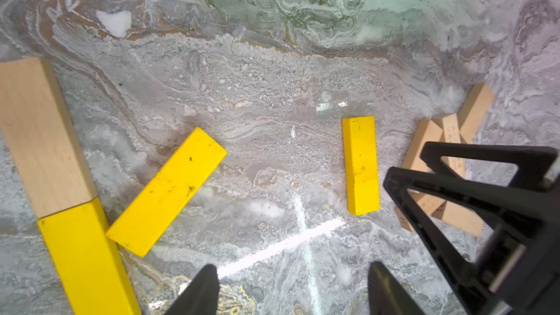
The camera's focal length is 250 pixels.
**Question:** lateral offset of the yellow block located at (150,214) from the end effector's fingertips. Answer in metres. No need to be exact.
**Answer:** Around 0.10 m left.

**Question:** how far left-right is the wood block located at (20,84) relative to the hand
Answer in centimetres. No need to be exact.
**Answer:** Should be 16 cm left.

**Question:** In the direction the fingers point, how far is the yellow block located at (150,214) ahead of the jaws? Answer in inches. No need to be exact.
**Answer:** 3 in or so.

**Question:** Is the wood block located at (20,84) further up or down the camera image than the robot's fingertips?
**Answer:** The wood block located at (20,84) is further up in the camera image.

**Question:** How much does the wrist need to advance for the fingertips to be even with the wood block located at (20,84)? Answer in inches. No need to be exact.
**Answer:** 3 in more.

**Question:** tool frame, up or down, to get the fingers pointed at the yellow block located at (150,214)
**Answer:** Move the gripper down.

